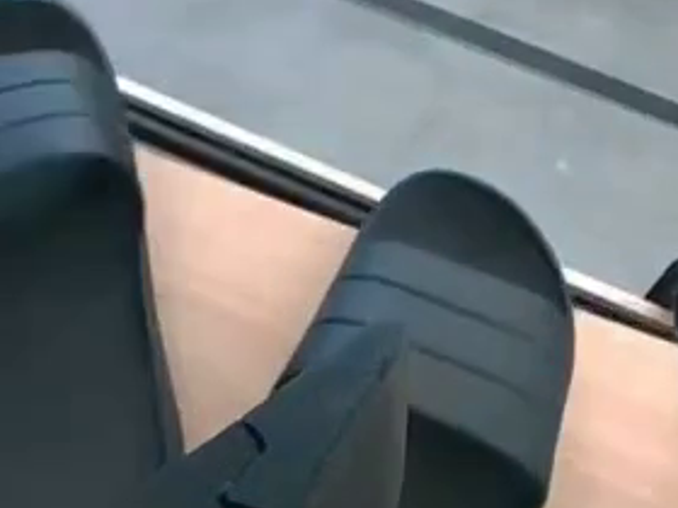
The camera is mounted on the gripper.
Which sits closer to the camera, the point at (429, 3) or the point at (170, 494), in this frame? point at (170, 494)
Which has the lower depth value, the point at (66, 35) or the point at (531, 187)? point at (66, 35)
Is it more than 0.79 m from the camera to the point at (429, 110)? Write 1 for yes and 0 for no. 1
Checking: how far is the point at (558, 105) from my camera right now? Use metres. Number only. 1.86
